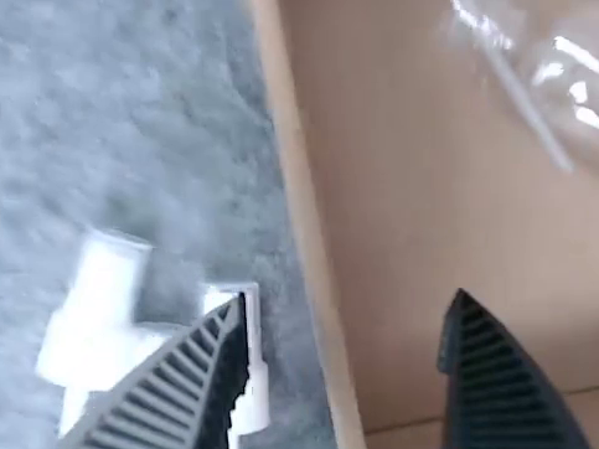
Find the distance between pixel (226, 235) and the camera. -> I'd say 166 mm.
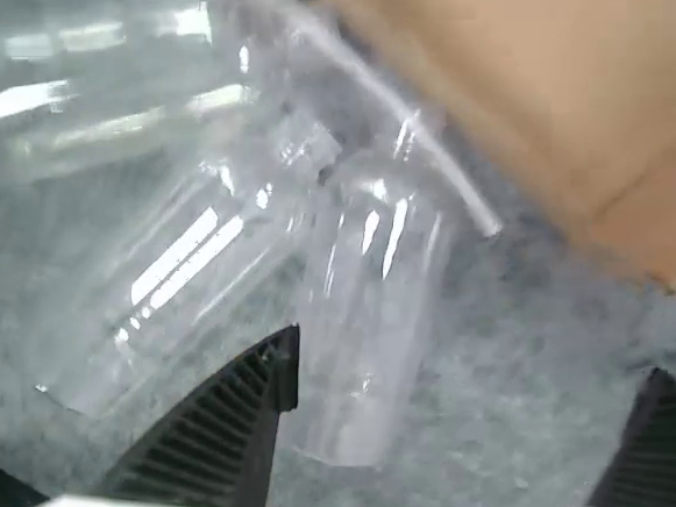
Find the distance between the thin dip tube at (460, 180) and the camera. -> I'd say 179 mm.
